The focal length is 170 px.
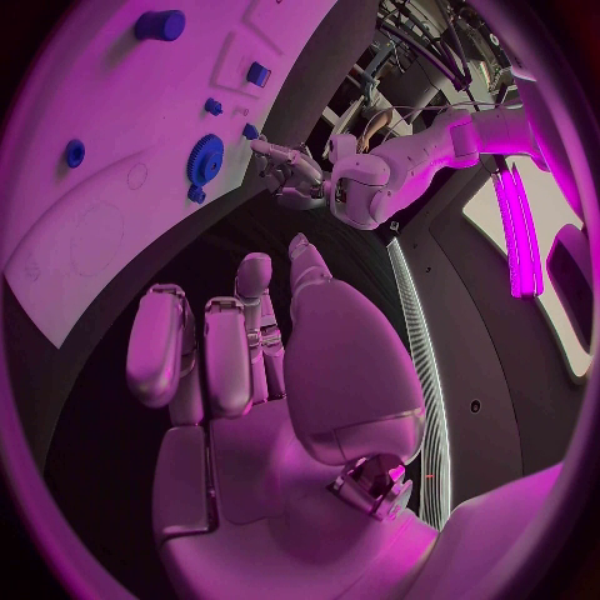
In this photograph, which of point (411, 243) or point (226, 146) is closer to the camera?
point (226, 146)

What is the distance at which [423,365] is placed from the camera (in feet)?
4.007

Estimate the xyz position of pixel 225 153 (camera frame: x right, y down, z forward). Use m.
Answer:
(-0.110, -0.187, 0.217)

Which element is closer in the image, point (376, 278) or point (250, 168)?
point (250, 168)

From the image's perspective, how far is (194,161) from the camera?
157 mm

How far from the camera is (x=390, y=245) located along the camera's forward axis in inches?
106.35

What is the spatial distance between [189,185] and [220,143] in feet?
0.209

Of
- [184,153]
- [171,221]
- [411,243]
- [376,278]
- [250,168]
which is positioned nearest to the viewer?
[184,153]

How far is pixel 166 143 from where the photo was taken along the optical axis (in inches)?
4.42

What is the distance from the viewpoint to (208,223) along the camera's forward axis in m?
0.321

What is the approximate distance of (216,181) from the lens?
24.8 cm

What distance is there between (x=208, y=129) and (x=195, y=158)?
3.5 centimetres

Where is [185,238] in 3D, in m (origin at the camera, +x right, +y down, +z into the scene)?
(-0.204, -0.092, 0.268)

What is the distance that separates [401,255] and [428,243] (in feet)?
1.530

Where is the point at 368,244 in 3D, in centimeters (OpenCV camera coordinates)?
(95.5, -57.7, 204.1)

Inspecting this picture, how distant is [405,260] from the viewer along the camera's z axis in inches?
86.93

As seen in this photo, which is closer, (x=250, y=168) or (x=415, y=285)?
(x=250, y=168)

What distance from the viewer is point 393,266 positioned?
237.8 cm

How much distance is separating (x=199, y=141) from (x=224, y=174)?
106 mm

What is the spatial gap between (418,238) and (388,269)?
0.758m

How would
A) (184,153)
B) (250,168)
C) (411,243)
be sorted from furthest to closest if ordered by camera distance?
1. (411,243)
2. (250,168)
3. (184,153)

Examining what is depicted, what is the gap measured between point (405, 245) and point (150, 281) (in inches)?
120.06

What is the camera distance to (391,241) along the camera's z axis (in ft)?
8.867
